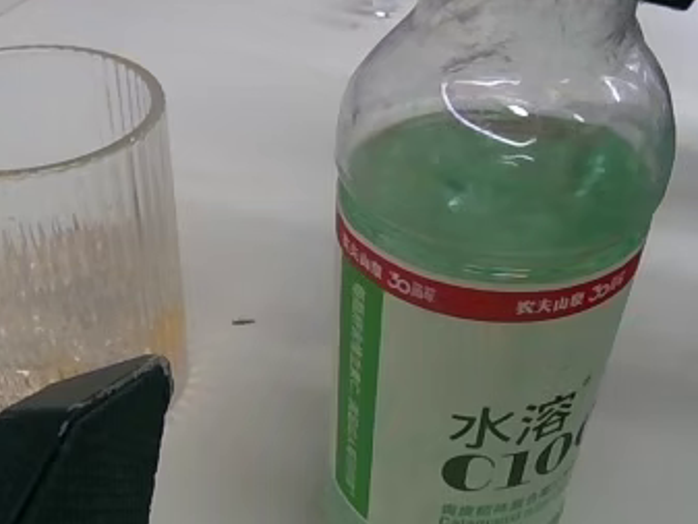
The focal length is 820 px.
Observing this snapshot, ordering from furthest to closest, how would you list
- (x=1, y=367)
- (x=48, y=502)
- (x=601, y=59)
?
(x=1, y=367) > (x=601, y=59) > (x=48, y=502)

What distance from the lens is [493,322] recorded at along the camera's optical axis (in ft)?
0.47

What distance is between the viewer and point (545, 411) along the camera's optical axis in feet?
0.52

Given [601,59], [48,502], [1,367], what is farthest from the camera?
[1,367]

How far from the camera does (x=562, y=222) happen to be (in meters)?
0.14

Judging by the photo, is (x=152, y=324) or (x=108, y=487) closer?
(x=108, y=487)

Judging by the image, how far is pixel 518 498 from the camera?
0.17 m

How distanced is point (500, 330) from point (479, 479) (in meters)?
0.04

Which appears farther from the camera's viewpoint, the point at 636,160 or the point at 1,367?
the point at 1,367

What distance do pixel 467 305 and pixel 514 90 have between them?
3.7 centimetres

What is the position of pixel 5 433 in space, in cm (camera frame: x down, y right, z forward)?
(1.6, -3.1, 7.4)

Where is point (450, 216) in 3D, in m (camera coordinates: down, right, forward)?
(-0.008, 0.017, 0.137)

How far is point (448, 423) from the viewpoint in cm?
15.7

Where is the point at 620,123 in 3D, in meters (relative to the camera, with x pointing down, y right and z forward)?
(-0.023, 0.045, 0.135)

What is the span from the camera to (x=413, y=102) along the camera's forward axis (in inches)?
5.43

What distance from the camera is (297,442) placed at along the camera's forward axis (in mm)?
238

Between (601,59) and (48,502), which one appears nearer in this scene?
(48,502)

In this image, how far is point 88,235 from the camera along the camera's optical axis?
194 millimetres

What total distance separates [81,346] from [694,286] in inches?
8.58

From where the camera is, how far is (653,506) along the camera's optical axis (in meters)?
0.22

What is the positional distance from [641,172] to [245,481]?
14.0 cm

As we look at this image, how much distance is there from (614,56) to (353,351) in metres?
0.07
